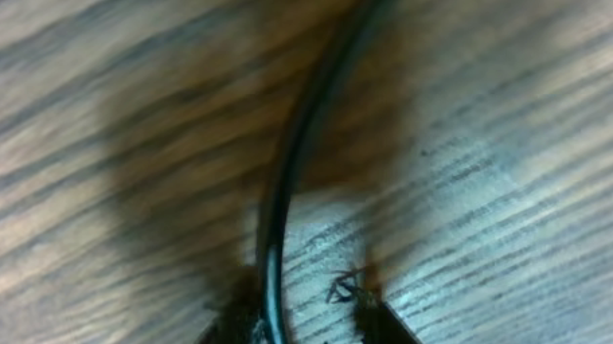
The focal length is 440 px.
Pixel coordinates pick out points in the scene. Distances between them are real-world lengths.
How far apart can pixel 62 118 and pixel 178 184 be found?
0.023m

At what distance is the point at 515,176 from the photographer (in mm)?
80

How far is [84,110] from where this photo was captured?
0.249ft

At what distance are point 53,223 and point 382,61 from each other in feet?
0.231

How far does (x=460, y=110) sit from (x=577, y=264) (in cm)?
4.5

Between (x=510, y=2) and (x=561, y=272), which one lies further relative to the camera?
(x=561, y=272)

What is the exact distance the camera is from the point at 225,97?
7.4 cm

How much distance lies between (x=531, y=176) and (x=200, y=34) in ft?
0.210

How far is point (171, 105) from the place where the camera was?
0.075 meters

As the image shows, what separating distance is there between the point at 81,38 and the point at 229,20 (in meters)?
0.024

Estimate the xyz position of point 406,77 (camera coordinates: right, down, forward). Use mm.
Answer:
(17, -16, 72)

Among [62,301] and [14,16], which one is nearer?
[14,16]

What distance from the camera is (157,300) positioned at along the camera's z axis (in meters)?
0.096

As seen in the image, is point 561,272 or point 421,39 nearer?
point 421,39

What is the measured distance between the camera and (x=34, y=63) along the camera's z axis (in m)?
0.072

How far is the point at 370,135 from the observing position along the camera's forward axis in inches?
3.03

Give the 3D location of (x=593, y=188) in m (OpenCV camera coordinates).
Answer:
(0.055, 0.003, 0.081)

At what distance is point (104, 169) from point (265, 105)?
3.3 centimetres

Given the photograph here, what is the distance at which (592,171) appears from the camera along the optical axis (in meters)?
0.079

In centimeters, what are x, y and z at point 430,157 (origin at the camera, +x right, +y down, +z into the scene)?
(2.3, -0.3, 7.9)

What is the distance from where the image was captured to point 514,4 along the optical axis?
0.066 m
